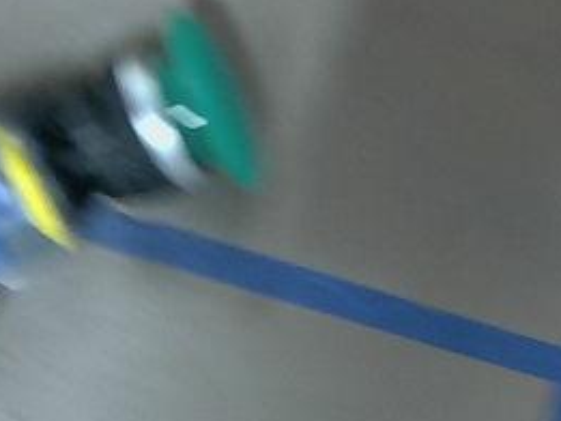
Prompt: Note to self: check how much farther the spot at pixel x=525, y=220 is from the camera than the spot at pixel x=104, y=196. Answer in cm.
Response: Depth difference is 3.4 cm.

Prompt: distance camera the spot at pixel x=76, y=202
Answer in cm.
Response: The camera is 20.7 cm from the spot at pixel x=76, y=202.

Prompt: Is it the spot at pixel x=482, y=39 or the spot at pixel x=205, y=89 that's closer to the camera?
Response: The spot at pixel x=205, y=89 is nearer the lens.

Prompt: please estimate depth for the spot at pixel x=82, y=56
Answer in cm.
Response: Estimated at 23.0 cm.

